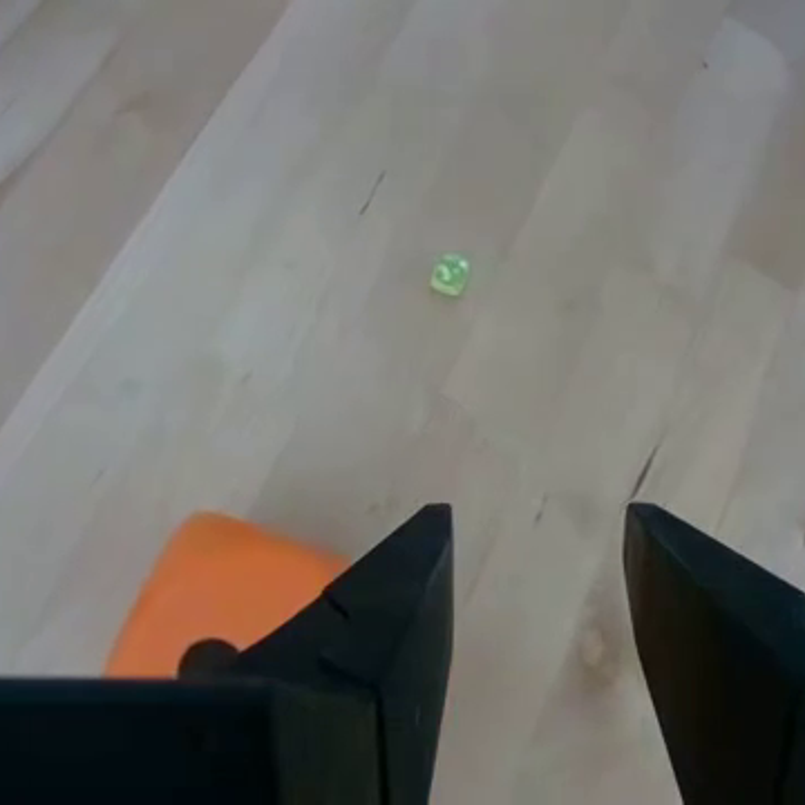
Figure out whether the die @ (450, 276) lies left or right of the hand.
Left.
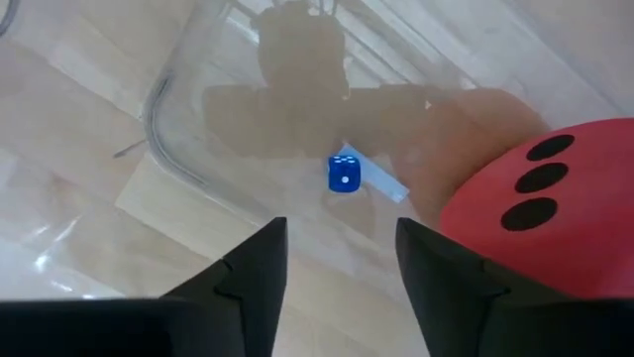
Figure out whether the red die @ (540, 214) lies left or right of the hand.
Right.
